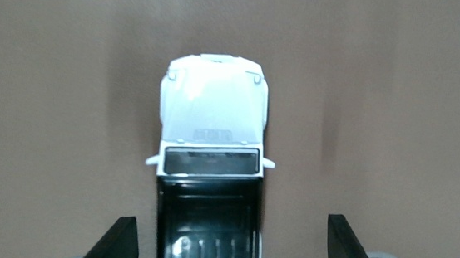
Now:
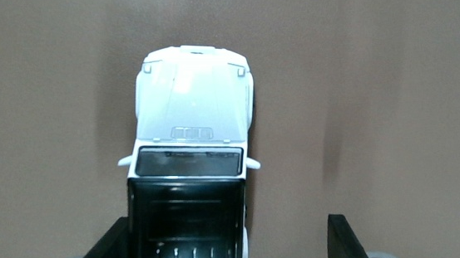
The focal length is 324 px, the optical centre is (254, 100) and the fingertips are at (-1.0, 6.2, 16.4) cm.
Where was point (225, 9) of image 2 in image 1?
[240, 19]
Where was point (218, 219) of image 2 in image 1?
[238, 214]
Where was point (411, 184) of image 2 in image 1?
[407, 179]
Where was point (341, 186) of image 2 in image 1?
[340, 180]
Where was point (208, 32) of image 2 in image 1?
[223, 41]
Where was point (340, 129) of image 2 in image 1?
[338, 125]
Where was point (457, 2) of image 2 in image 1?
[456, 10]
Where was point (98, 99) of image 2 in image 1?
[111, 100]
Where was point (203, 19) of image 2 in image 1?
[219, 29]
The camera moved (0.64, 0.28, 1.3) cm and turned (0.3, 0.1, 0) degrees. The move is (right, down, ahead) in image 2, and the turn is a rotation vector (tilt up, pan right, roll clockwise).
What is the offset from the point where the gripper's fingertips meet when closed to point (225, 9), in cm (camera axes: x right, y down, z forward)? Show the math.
In image 1: (240, 19)
Lens distortion: small
Without the rotation = (240, 19) rotated by (-0.3, -0.1, 0) degrees = (239, 21)
Parallax in x = 239 - 225 = 14 px
Pixels from centre = 239 - 254 = -15 px
Depth = (focal length * move right - pixels from centre * move ahead) / parallax = (324 * 0.64 - (-15) * 1.3) / 14 = (207.36 - (-19.5)) / 14 = 226.86 / 14 = 16.2 cm
Right of the camera = (x - centre x) * depth / focal length = (225 - 254) * 16.2 / 324 = -1.4 cm
Down from the camera = (y - centre y) * depth / focal length = (9 - 100) * 16.2 / 324 = -4.5 cm
From the fingertips = (right, down, depth) - fingertips = (-1.4, -4.5, 16.2) - (-1.0, 6.2, 16.4) = (-0.4, -10.7, -0.2) cm
Between the fingers? no
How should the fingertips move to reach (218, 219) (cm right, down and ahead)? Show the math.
In image 1: (238, 214)
Lens distortion: small
Without the rotation = (238, 214) rotated by (-0.3, -0.1, 0) degrees = (237, 216)
Parallax in x = 237 - 218 = 19 px
Pixels from centre = 237 - 254 = -17 px
Depth = (focal length * move right - pixels from centre * move ahead) / parallax = (324 * 0.64 - (-17) * 1.3) / 19 = (207.36 - (-22.1)) / 19 = 229.46 / 19 = 12.1 cm
Right of the camera = (x - centre x) * depth / focal length = (218 - 254) * 12.1 / 324 = -1.3 cm
Down from the camera = (y - centre y) * depth / focal length = (219 - 100) * 12.1 / 324 = 4.4 cm
From the fingertips = (right, down, depth) - fingertips = (-1.3, 4.4, 12.1) - (-1.0, 6.2, 16.4) = (-0.3, -1.8, -4.3) cm
Between the fingers? no
